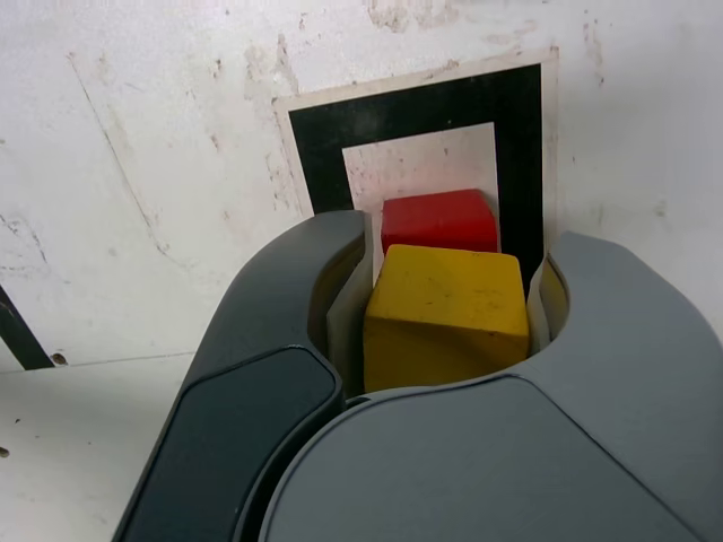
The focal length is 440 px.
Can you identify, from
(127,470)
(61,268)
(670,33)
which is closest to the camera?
(670,33)

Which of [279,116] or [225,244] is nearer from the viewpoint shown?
[279,116]

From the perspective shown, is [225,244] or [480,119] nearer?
[480,119]

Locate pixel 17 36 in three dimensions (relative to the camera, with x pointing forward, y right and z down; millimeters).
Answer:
(172, -134, -92)

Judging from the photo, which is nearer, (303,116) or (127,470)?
(303,116)

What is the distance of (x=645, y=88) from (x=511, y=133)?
51 millimetres

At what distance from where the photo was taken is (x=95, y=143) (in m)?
0.190

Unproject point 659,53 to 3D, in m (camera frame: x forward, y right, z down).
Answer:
(0.160, 0.110, -0.080)

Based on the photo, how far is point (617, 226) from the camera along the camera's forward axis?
192 millimetres

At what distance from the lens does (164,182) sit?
7.73 inches

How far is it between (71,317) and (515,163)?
0.778ft

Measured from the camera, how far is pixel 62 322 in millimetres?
238

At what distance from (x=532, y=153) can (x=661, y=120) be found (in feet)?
0.161

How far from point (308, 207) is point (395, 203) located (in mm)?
40

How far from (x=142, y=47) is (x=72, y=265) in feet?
0.377

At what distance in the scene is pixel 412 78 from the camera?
0.170 metres

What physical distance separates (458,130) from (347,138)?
4.5 centimetres

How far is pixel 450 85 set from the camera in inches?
6.69

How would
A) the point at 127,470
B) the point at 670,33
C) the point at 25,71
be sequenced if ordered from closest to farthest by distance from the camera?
the point at 670,33, the point at 25,71, the point at 127,470

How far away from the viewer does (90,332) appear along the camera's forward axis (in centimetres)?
24.0

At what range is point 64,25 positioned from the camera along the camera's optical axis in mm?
169

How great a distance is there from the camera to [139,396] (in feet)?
0.855

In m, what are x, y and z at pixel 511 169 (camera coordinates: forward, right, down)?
(0.184, 0.064, -0.042)
